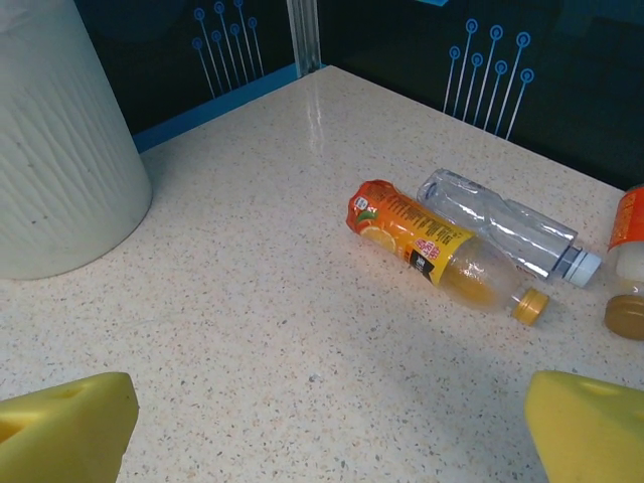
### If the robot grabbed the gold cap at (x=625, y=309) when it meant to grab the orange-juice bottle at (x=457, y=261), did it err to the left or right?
Right.

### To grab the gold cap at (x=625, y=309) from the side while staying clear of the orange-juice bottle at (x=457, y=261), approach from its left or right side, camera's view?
Right.

